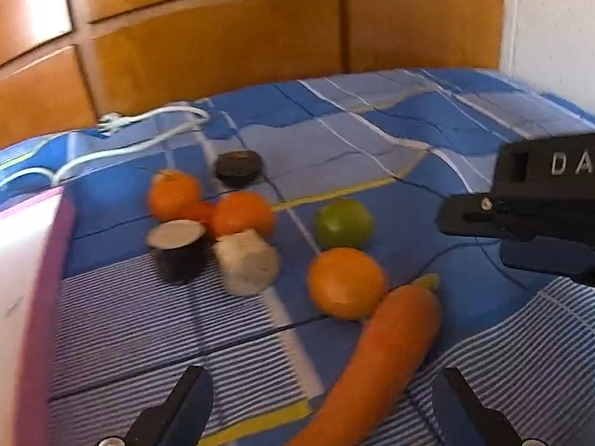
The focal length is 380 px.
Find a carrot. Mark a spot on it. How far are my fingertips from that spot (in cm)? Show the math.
Where the fingertips would meet: pixel (320, 368), depth ≈ 13.1 cm
Carrot: pixel (397, 337), depth ≈ 14.7 cm
Ahead = object depth − fingertip depth = 14.7 − 13.1 = 1.6 cm
Right of the fingertips ≈ 3.1 cm
Down from the fingertips ≈ -0.8 cm
Distance = √(ahead² + right² + down²) = √(1.6² + 3.1² + (-0.8)²) = 3.6 cm
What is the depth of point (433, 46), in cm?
57.7
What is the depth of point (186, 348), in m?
0.18
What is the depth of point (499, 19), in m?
0.59
